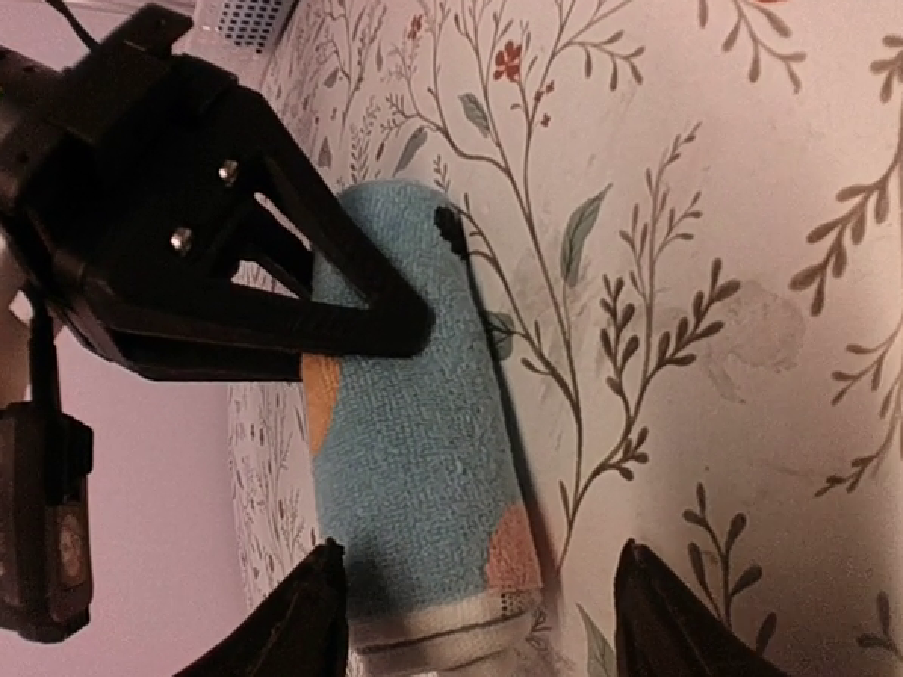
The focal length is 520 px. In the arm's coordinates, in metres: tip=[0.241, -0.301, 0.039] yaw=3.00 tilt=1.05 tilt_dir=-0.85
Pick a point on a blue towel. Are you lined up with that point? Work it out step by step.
Blue towel: pixel (418, 490)
Going straight down, the gripper lands at: (595, 537)
Gap right in the picture ≈ -0.021 m
Gap up in the picture ≈ 0.013 m
Picture right, in the arm's axes = (cos(yaw), sin(yaw)) = (cos(3.00), sin(3.00)) = (-0.990, 0.141)
Picture up, in the arm's axes = (-sin(yaw), cos(yaw)) = (-0.141, -0.990)
Move = gap right × picture right + gap up × picture up = -0.021 × (-0.990, 0.141) + 0.013 × (-0.141, -0.990) = (0.019, -0.016) m
Target = tip + move = (0.241, -0.301) + (0.019, -0.016) = (0.260, -0.317) m
Length of the move = √(0.019² + (-0.016)²) = 0.025 m
Lined up (within 0.02 m)? 0.025 ≥ 0.02, so no
